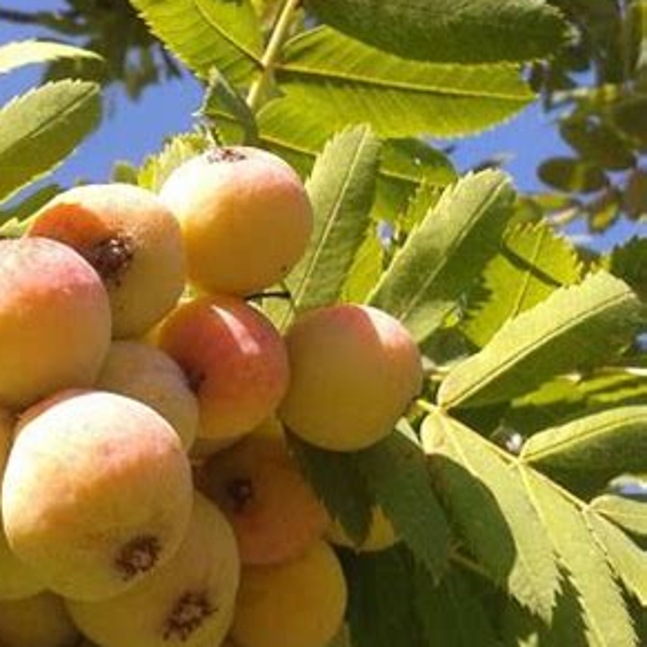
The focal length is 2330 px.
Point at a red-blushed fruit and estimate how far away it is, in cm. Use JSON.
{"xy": [96, 494], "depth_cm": 29.4}
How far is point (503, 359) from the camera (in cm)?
36.4
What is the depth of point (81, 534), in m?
0.296
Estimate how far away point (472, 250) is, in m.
0.370
